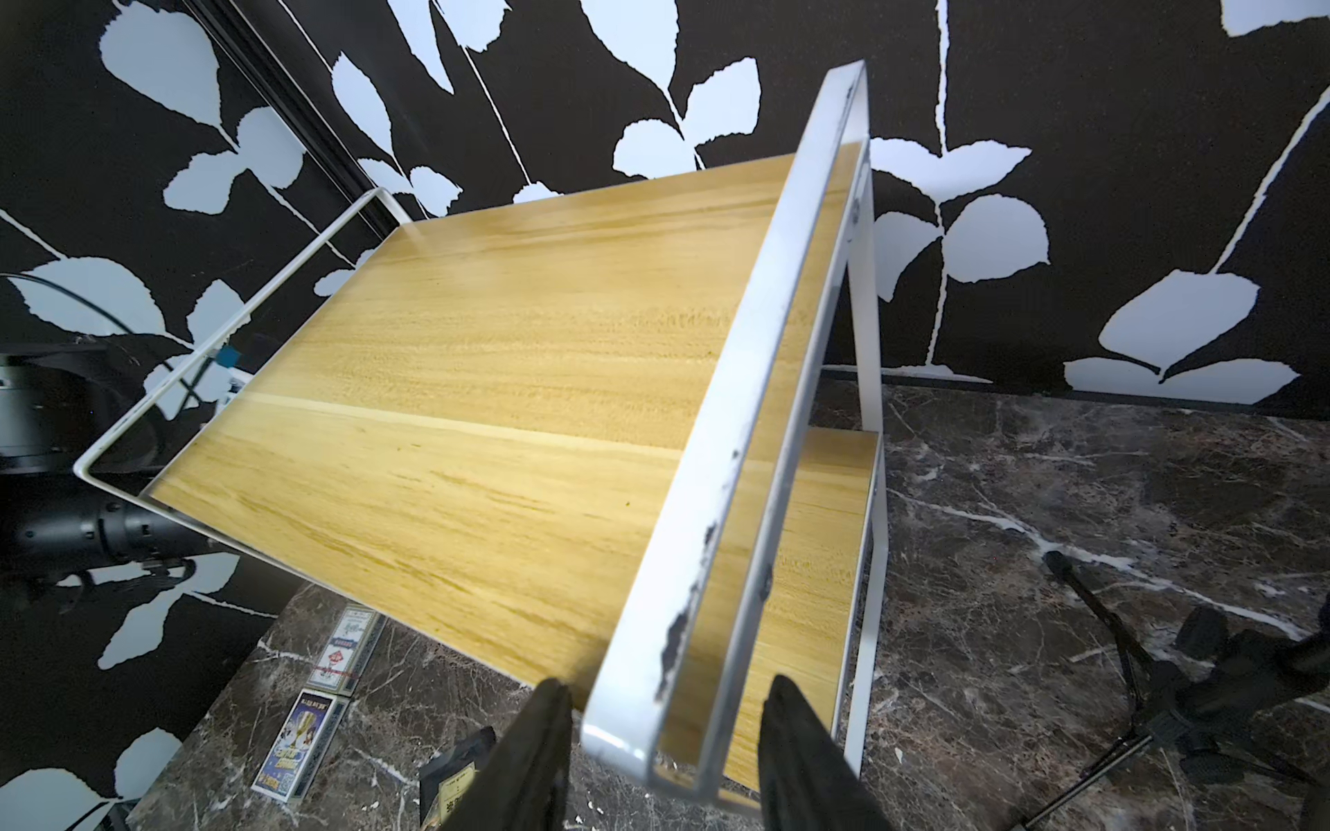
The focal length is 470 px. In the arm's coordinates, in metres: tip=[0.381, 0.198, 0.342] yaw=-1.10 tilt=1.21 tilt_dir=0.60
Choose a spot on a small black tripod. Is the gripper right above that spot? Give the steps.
Small black tripod: pixel (1193, 722)
Going straight down, the gripper lands at: (661, 693)
Error right in the picture ~ 0.202 m
Error up in the picture ~ 0.029 m (measured parallel to the ground, though from here the point appears below the landing spot)
Picture right, in the arm's axes = (cos(yaw), sin(yaw)) = (cos(-1.10), sin(-1.10)) = (0.454, -0.891)
Picture up, in the arm's axes = (-sin(yaw), cos(yaw)) = (0.891, 0.454)
Move = error right * picture right + error up * picture up = 0.202 * (0.454, -0.891) + 0.029 * (0.891, 0.454) = (0.118, -0.167) m
Goal = tip + move = (0.381, 0.198) + (0.118, -0.167) = (0.499, 0.031) m
Distance to move = sqrt(0.118**2 + (-0.167)**2) = 0.204 m
Lined up (within 0.02 m)? 0.204 >= 0.02, so no
